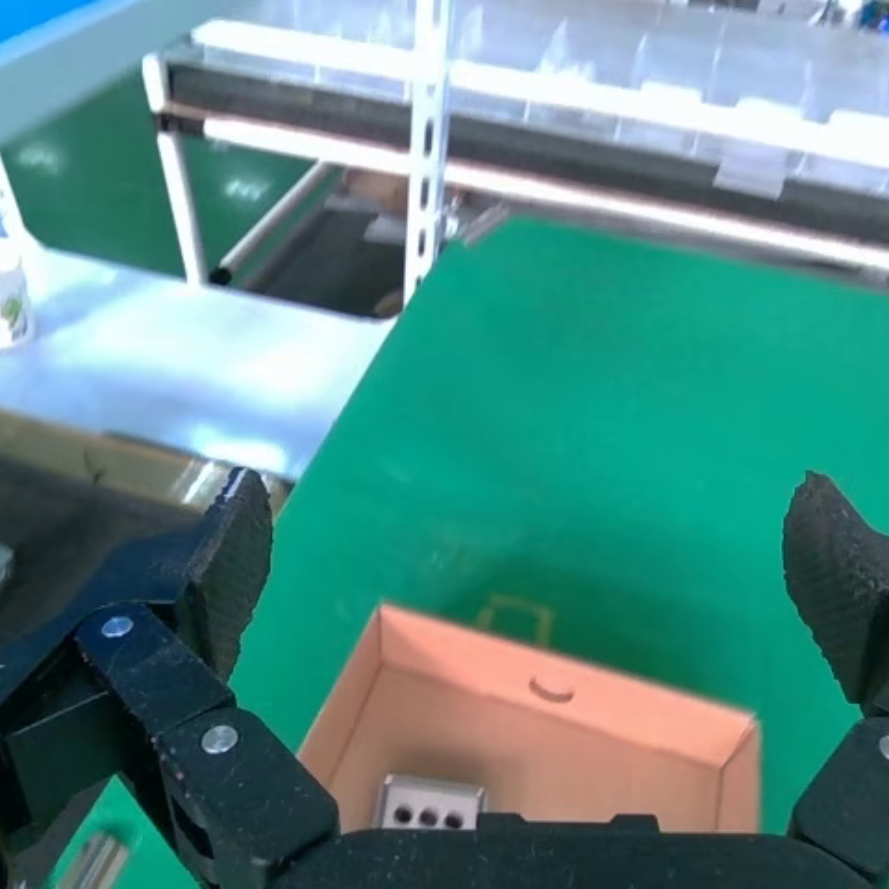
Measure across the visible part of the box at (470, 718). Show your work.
Physical size ≈ 19.1 cm
Edges: (315, 718), (752, 718)
Apparent size = 752 - 315 = 437 px
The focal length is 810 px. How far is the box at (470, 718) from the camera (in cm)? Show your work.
Depth = focal length * physical size / apparent size = 810 * 19.1 / 437 = 35.4 cm
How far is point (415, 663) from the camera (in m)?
0.404
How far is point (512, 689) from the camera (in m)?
0.393
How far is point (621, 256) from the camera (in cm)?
72.5
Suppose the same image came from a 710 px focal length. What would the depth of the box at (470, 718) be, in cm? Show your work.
Depth = focal length * physical size / apparent size = 710 * 19.1 / 437 = 31.0 cm
